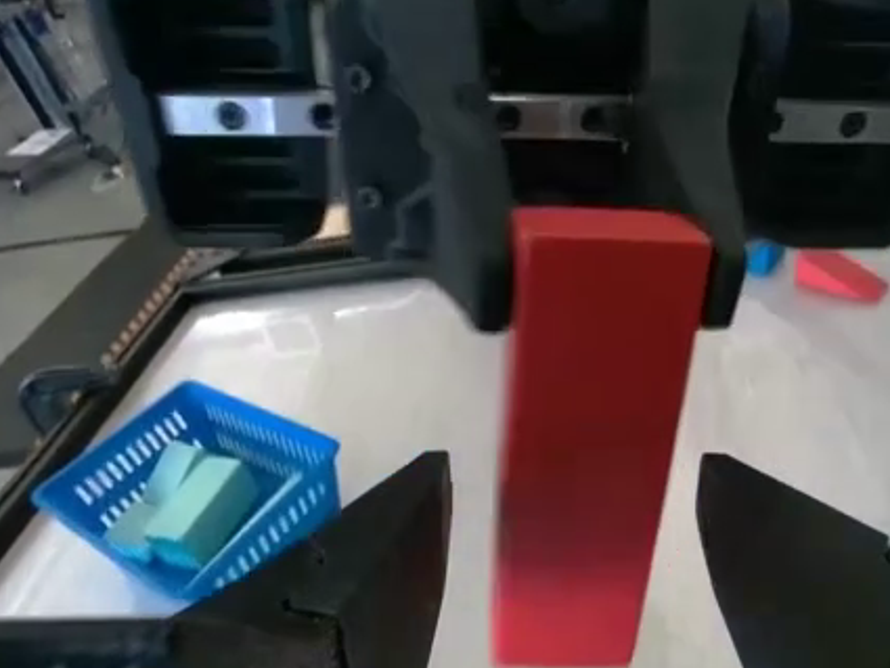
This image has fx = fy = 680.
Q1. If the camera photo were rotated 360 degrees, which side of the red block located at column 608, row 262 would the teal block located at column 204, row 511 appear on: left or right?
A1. left

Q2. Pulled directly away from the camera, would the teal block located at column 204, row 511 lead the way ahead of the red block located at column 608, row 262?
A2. yes

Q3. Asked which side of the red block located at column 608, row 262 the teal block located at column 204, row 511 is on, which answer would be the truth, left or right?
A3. left

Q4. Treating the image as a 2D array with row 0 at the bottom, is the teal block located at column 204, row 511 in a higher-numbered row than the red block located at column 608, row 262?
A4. no

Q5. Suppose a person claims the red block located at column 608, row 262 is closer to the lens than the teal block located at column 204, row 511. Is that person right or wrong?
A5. right

